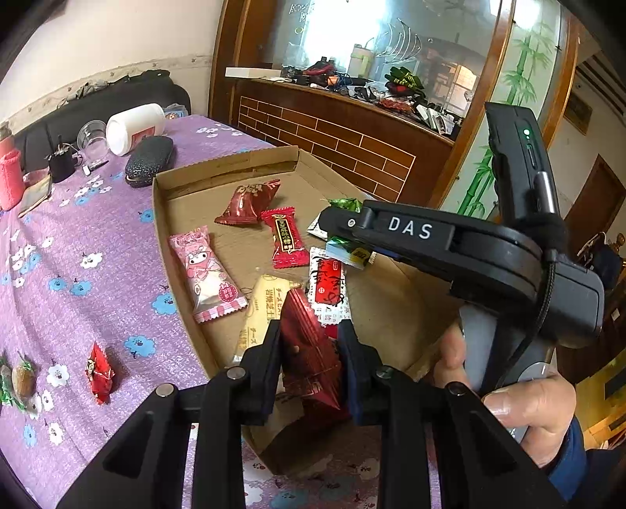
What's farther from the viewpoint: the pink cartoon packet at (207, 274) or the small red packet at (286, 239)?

the small red packet

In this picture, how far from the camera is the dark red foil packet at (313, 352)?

3.8 inches

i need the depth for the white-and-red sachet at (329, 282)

7.4 inches

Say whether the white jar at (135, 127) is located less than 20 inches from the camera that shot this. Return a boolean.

true

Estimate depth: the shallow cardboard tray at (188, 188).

10.2 inches

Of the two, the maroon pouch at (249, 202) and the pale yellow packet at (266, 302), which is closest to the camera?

the pale yellow packet

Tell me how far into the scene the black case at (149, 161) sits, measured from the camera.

10.1 inches

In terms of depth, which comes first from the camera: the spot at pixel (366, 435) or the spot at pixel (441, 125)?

the spot at pixel (366, 435)

